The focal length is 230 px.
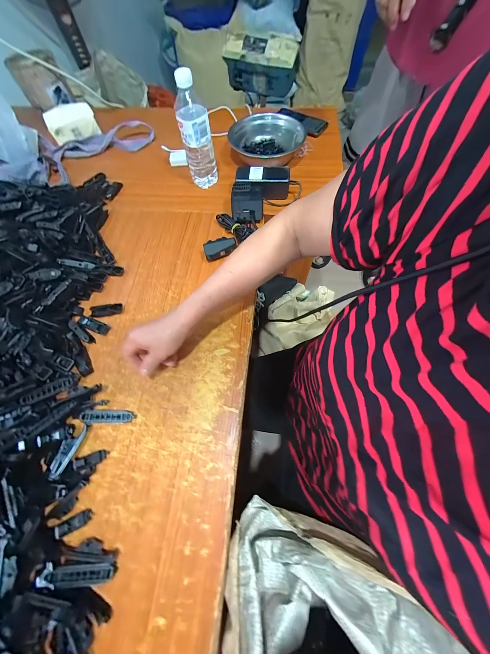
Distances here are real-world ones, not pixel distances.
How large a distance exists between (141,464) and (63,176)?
75.7 centimetres

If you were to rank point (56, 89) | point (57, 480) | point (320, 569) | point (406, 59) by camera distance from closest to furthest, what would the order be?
point (320, 569) < point (57, 480) < point (406, 59) < point (56, 89)

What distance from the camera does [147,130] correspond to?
71.3cm

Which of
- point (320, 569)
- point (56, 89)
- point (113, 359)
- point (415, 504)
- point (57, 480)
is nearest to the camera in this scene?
point (415, 504)

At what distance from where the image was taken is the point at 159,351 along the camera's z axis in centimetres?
34.9

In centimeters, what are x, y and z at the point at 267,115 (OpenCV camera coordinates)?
(6.2, -59.3, 64.3)

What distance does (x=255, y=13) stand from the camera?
1.436 meters

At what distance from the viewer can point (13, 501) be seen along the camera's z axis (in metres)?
0.312

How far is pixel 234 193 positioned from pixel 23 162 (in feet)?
1.978

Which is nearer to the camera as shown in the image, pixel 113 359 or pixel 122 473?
pixel 122 473

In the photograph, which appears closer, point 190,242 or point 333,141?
point 190,242

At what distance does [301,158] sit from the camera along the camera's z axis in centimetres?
63.8

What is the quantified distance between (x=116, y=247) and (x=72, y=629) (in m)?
0.614

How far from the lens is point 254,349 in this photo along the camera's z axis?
2.785 ft

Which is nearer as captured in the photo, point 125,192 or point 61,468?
point 61,468

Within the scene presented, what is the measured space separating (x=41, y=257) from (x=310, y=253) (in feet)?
1.734

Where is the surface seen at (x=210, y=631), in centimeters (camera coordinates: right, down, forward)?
(-4.3, 37.2, 28.0)

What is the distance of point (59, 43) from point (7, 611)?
172.3 centimetres

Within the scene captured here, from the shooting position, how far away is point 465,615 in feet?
0.521

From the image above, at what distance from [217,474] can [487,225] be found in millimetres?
398

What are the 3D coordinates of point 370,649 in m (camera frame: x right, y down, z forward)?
(0.137, 0.352, 0.250)

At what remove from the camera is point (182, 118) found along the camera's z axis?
47.8 cm

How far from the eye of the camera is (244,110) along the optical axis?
0.754 m
